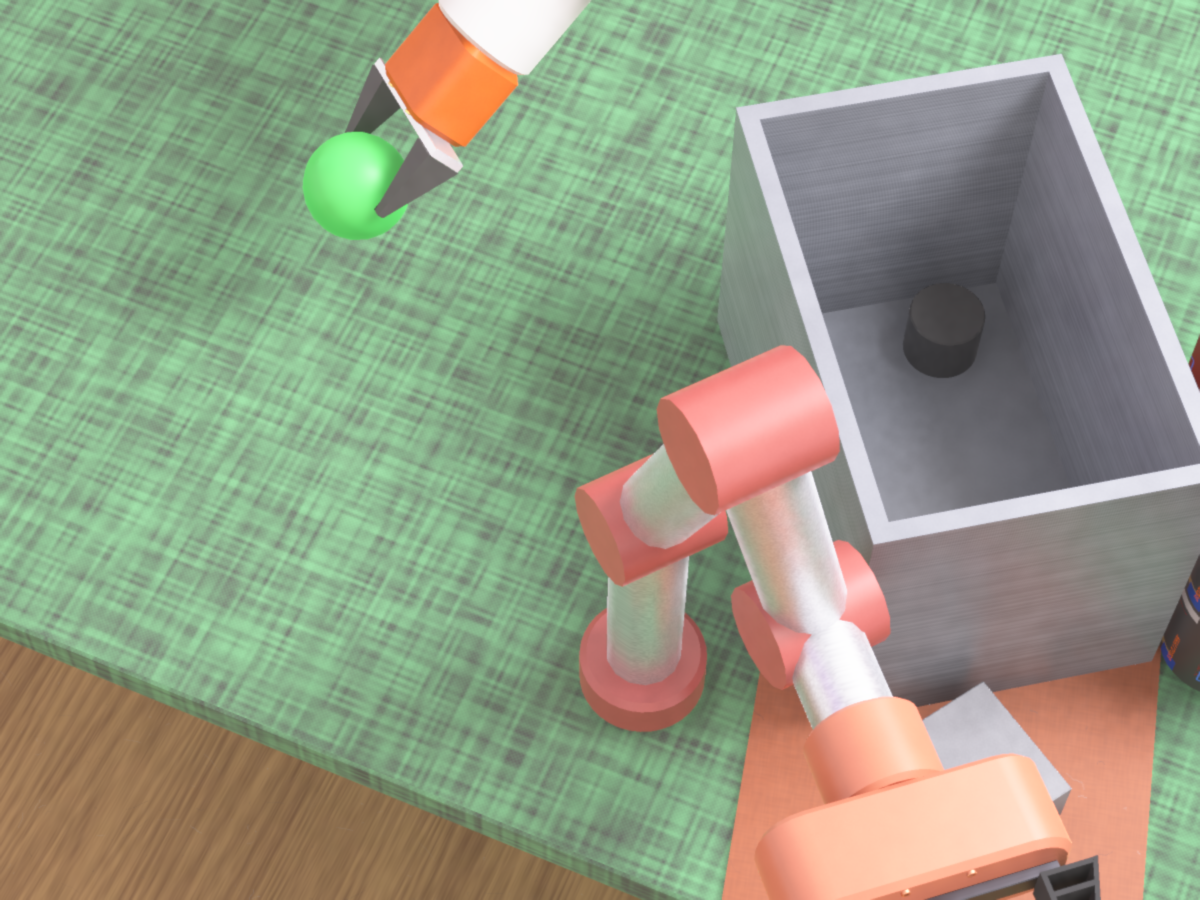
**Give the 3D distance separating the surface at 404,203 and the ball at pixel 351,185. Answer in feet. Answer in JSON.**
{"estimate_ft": 0.1}

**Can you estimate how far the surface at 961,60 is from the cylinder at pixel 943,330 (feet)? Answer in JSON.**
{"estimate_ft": 0.9}

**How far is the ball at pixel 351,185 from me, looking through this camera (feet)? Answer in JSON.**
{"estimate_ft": 4.9}

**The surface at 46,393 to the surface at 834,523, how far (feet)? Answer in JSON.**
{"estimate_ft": 1.8}

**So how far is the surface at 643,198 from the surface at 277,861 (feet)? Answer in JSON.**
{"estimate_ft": 2.3}

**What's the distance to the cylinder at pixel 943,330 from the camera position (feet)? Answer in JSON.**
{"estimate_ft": 5.2}

